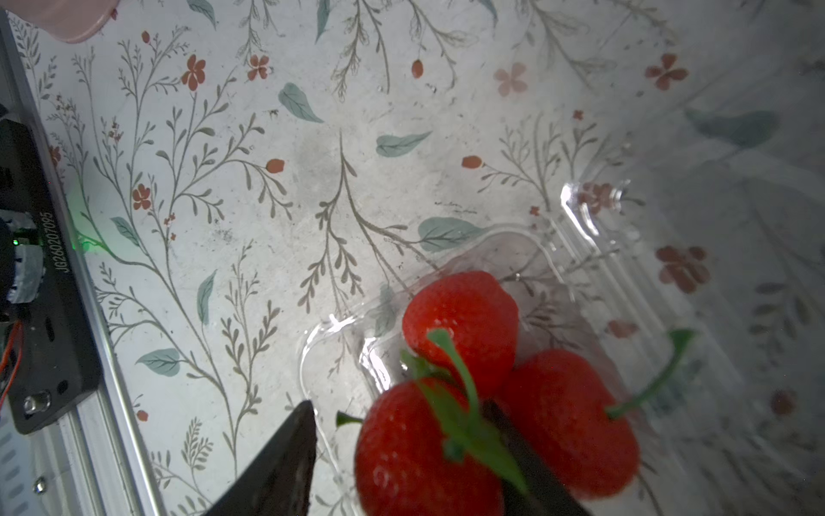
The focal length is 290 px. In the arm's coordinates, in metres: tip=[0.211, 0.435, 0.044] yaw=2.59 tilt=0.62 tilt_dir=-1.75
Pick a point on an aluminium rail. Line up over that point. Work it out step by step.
Aluminium rail: pixel (102, 403)
Where the gripper would land: (401, 418)
Gap right in the picture ≈ -0.197 m
Gap up in the picture ≈ -0.026 m (as if seen from straight overhead; perspective puts the point's pixel above the landing spot)
Picture right, in the arm's axes = (cos(yaw), sin(yaw)) = (cos(2.59), sin(2.59)) = (-0.852, 0.524)
Picture up, in the arm's axes = (-sin(yaw), cos(yaw)) = (-0.524, -0.852)
Move = gap right · picture right + gap up · picture up = -0.197 · (-0.852, 0.524) + (-0.026) · (-0.524, -0.852) = (0.181, -0.081) m
Goal = tip + move = (0.211, 0.435) + (0.181, -0.081) = (0.392, 0.354) m
Length of the move = √(0.181² + (-0.081)²) = 0.198 m
Lined up to begin with (within 0.02 m)? 0.198 ≥ 0.02, so no
